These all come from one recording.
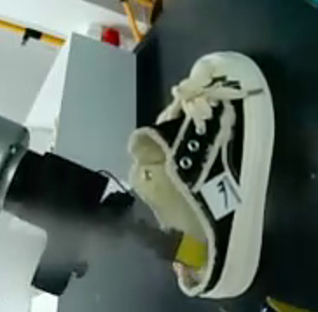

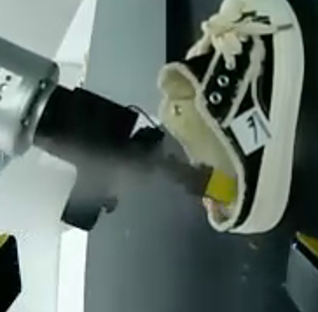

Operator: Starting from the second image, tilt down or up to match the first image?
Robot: up
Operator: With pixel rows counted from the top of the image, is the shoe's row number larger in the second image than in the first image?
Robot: no
